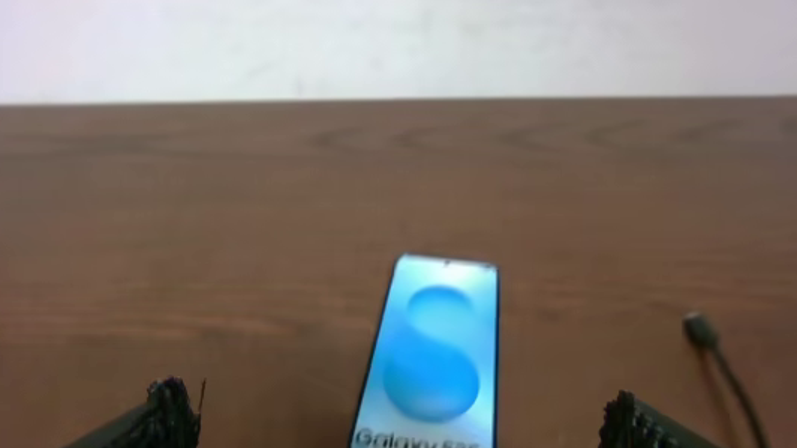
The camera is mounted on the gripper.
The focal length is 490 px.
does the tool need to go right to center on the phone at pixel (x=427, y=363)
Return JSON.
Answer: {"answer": true}
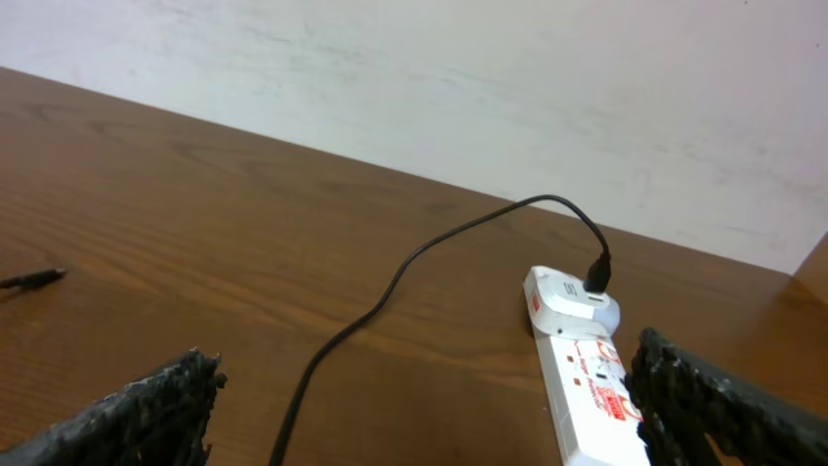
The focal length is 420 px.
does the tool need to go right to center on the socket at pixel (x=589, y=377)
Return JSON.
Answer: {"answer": true}
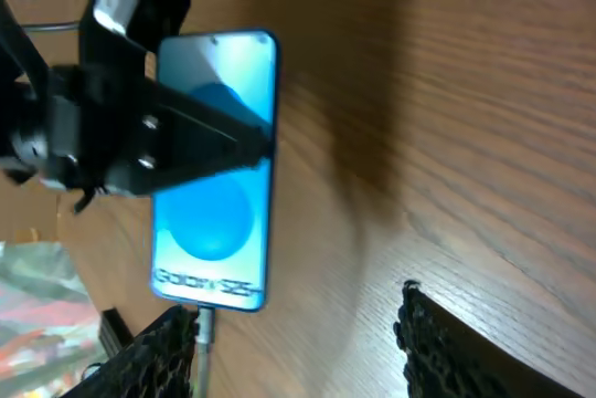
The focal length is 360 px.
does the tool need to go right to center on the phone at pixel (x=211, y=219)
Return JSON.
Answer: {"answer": false}
